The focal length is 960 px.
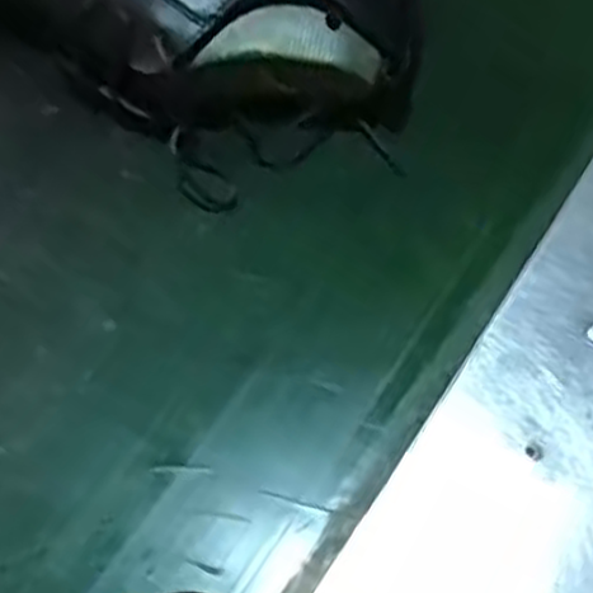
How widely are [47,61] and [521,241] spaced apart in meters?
0.235

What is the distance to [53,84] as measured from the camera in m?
0.478

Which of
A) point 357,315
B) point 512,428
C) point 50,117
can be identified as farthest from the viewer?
point 50,117

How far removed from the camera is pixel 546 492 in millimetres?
357

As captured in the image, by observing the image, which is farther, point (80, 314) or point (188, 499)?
point (80, 314)

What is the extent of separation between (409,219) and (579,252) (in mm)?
84

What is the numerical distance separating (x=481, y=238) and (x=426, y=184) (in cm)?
3.8

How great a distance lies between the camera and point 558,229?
0.400 meters

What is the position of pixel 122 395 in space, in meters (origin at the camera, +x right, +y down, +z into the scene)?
(-0.071, 0.042, 0.411)

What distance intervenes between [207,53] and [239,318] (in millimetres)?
116

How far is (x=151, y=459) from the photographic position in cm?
39.7

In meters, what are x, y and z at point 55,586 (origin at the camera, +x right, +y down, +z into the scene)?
(-0.088, 0.108, 0.367)

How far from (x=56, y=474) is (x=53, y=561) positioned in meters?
0.037

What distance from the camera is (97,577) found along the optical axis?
37.0 centimetres

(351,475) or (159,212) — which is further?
(159,212)

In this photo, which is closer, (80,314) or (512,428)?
(512,428)

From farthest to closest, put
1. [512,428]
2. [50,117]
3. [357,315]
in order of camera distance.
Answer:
[50,117] → [357,315] → [512,428]

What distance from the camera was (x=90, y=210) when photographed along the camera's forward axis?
0.451m

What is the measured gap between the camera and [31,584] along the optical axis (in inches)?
14.45

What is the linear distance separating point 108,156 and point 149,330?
3.60 inches

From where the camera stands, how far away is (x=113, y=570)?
372mm

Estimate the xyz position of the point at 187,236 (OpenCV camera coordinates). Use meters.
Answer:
(-0.047, -0.026, 0.441)

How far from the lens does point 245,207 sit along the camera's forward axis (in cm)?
44.7
